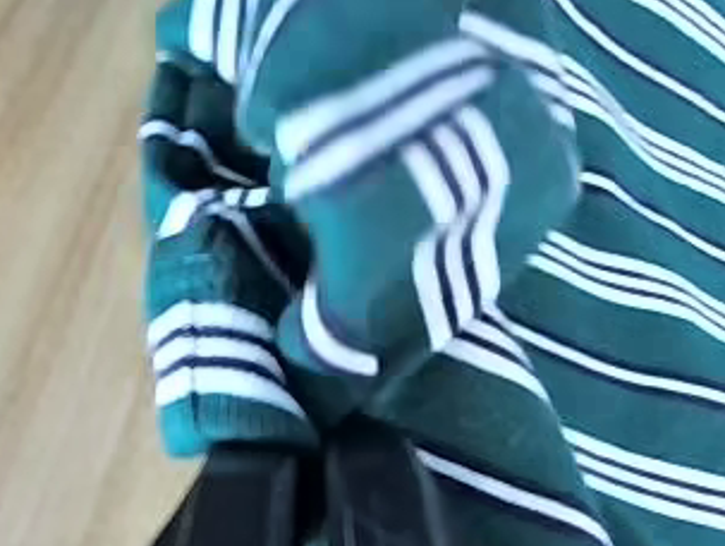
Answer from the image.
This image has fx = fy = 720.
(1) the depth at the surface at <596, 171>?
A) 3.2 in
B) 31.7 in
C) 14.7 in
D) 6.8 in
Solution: D)
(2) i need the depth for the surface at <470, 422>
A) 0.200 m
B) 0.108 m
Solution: B)
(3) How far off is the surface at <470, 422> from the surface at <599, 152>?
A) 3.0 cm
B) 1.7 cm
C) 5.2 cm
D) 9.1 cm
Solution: D)
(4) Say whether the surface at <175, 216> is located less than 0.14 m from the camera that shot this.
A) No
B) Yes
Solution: B)
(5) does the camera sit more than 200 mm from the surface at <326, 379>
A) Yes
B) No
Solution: B)
